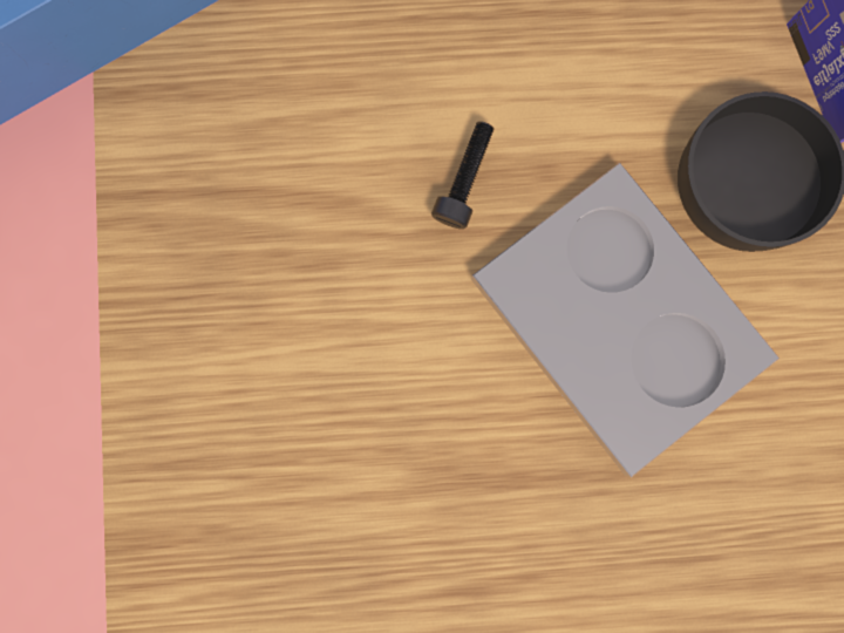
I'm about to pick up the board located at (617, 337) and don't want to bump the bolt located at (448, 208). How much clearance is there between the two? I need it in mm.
16 mm
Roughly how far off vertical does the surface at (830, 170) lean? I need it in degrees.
4 deg
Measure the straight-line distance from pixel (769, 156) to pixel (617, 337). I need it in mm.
98 mm
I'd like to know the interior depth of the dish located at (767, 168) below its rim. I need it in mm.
15 mm
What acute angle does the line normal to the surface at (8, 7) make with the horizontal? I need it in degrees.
90 deg
